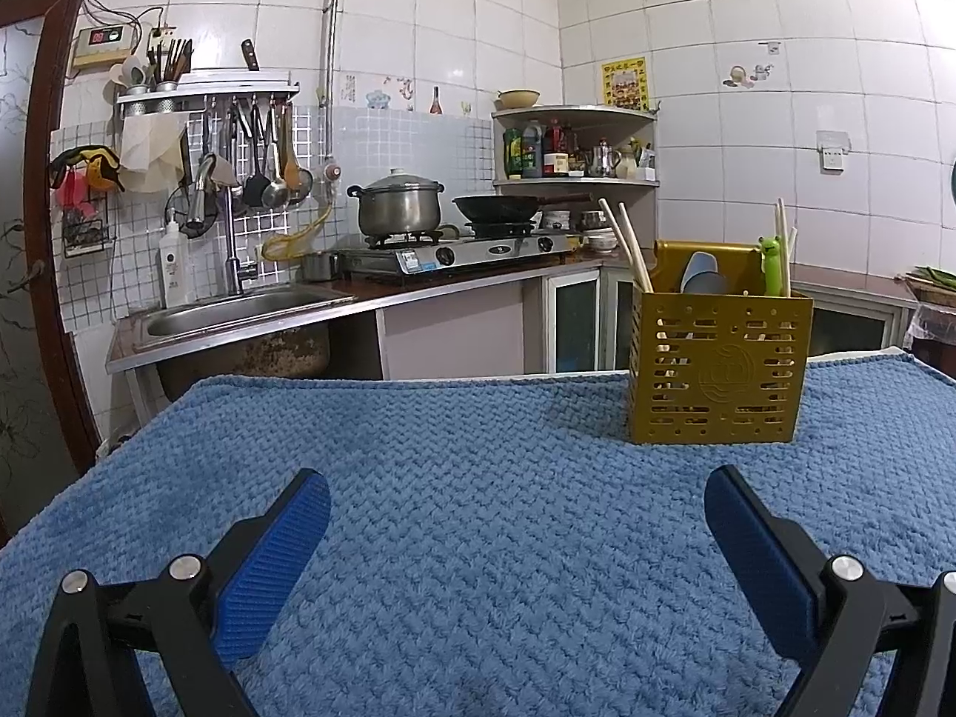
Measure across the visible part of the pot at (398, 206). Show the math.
True size ≈ 24.0 cm
Edge pixels: (357, 213), (439, 196)
Apparent size = sqrt((439 - 357)^2 + (213 - 196)^2) = 84 px
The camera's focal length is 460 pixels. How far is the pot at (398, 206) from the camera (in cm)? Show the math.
Distance = focal length * true size / apparent size = 460 * 24.0 / 84 = 131.4 cm
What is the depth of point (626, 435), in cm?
39.2
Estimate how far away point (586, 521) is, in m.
0.28
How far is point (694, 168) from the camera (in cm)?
183.3
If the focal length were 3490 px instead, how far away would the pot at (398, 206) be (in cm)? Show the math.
Distance = focal length * true size / apparent size = 3490 * 24.0 / 84 = 997.1 cm
